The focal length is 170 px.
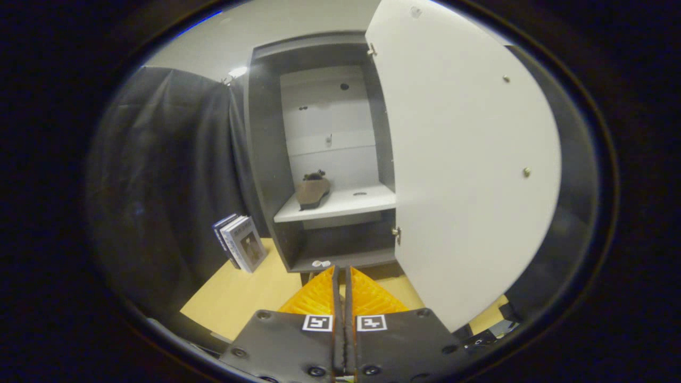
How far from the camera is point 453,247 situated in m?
0.22

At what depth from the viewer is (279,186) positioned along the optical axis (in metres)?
0.50

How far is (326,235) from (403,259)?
343mm

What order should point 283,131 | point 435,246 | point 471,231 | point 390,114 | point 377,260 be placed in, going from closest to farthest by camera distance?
point 471,231 → point 435,246 → point 390,114 → point 377,260 → point 283,131

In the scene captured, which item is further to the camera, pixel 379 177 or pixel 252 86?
pixel 379 177

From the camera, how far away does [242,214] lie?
0.96 metres

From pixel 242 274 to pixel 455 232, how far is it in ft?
2.52

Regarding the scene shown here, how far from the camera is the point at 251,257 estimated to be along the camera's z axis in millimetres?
628

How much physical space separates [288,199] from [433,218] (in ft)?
1.50

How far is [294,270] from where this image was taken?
0.47 m

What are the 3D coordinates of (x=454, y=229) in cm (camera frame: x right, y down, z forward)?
(16.2, 5.3, 21.8)

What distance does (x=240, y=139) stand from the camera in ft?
2.85

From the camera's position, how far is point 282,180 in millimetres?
547

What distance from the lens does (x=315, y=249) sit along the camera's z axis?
0.58 meters

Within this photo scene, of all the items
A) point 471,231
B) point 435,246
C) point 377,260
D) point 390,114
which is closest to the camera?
point 471,231

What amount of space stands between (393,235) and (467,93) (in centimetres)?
57.4

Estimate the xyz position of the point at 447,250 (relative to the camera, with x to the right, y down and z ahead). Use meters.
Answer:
(0.168, 0.098, 0.239)

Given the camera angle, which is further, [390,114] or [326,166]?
[326,166]

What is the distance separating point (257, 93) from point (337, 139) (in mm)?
377

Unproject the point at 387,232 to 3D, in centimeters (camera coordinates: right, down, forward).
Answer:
(16.4, 15.1, 64.1)

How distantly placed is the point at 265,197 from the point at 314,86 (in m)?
0.55

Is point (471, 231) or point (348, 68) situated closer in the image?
point (471, 231)

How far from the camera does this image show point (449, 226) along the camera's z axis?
23.0 centimetres
